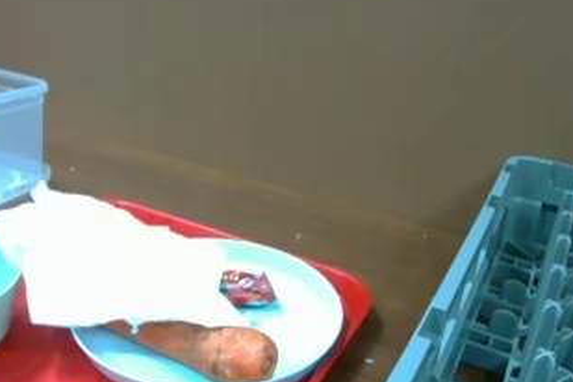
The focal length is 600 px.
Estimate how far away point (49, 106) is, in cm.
77.1
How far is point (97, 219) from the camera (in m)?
0.416
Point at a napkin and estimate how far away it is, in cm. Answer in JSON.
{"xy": [112, 269], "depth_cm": 37.0}
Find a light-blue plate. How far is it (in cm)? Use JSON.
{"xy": [301, 319], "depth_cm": 44.2}
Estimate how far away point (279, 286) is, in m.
0.480
